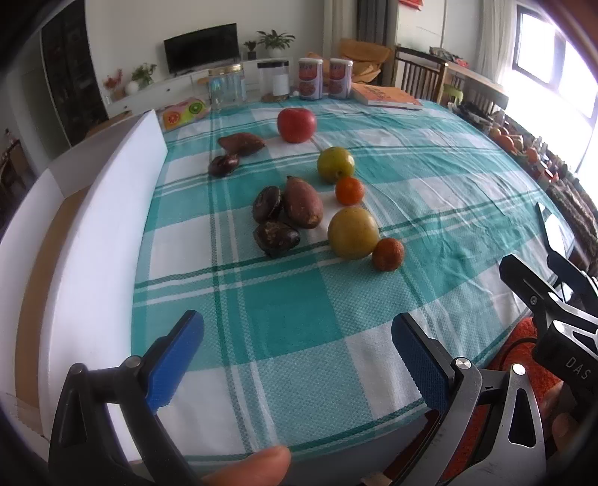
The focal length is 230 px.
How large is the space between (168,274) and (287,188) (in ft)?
0.518

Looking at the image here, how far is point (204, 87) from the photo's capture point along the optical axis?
2032 millimetres

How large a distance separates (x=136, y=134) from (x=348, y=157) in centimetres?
29.5

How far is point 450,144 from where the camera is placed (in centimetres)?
40.7

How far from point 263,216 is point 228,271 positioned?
6.6cm

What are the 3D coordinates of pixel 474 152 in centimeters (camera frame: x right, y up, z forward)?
(43.3, 23.0, 39.8)

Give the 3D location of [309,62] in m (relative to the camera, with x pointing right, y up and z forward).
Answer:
(0.034, 0.468, 0.446)

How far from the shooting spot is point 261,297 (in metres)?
0.202

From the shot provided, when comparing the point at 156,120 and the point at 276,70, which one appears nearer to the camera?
the point at 156,120

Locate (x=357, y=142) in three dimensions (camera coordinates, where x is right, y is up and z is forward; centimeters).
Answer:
(10.9, 18.7, 37.1)

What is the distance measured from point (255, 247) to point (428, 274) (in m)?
0.184

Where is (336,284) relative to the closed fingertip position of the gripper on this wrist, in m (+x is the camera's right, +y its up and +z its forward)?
(0.037, 0.001, 0.075)

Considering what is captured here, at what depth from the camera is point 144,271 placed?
216mm

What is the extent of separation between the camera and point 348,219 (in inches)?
7.84

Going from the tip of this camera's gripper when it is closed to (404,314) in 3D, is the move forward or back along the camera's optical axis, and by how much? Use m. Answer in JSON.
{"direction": "back", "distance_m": 0.029}

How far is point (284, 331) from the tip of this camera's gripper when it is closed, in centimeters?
6.3

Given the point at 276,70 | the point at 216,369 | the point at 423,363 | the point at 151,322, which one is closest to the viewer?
the point at 423,363

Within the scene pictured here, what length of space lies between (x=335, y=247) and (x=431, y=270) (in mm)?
110

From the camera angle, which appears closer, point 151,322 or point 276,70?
point 151,322

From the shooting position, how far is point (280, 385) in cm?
15.5

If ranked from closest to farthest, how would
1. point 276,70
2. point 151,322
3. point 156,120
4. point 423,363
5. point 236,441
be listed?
point 423,363, point 236,441, point 151,322, point 156,120, point 276,70

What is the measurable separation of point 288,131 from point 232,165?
0.392ft

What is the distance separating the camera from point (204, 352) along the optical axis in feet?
0.555

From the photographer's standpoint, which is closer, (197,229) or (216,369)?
(216,369)

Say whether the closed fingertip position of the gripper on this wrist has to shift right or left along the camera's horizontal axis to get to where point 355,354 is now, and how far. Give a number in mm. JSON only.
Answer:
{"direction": "right", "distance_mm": 48}

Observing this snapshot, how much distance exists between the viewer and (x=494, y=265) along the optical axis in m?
0.213

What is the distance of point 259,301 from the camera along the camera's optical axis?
0.199 metres
